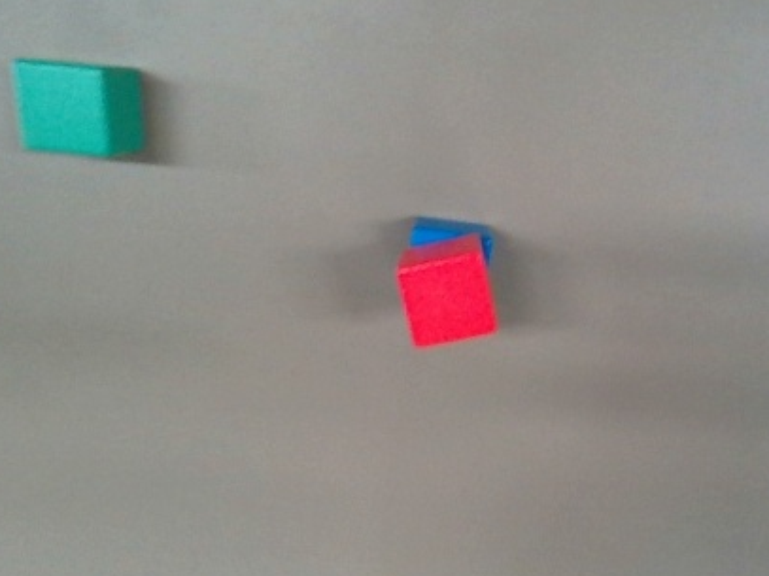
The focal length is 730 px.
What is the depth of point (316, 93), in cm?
46.2
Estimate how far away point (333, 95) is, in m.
0.463
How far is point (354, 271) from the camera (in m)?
0.504
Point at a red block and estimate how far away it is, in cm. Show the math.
Pixel: (443, 276)
Edges: (404, 300), (489, 282)
Size in pixels = sqrt((489 - 404)^2 + (300 - 282)^2) = 87 px
Physical size ≈ 4.9 cm
Depth = focal length * physical size / size in pixels = 730 * 4.9 / 87 = 41.1 cm
